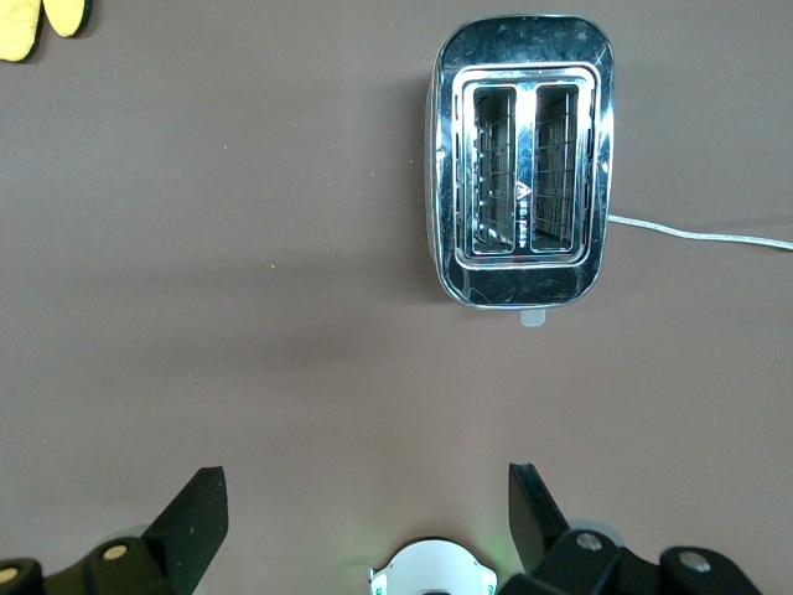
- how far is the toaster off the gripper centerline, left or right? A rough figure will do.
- right: 12 centimetres
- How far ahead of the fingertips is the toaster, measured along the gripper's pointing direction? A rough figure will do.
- about 26 centimetres
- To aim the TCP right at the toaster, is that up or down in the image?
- up
